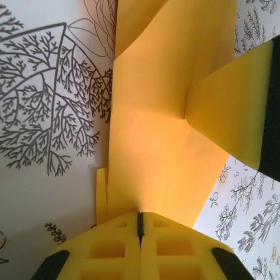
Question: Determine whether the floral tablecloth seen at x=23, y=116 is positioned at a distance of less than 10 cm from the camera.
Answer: Yes.

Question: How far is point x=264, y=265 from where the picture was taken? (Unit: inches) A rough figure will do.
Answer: Roughly 8 in.

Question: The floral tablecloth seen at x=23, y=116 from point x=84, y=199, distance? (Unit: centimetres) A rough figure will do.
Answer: Roughly 3 cm.

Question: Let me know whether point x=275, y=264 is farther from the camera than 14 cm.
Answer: Yes.

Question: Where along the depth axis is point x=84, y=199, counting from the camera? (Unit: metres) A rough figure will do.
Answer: Roughly 0.08 m.

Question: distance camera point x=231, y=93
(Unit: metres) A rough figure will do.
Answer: Roughly 0.07 m.

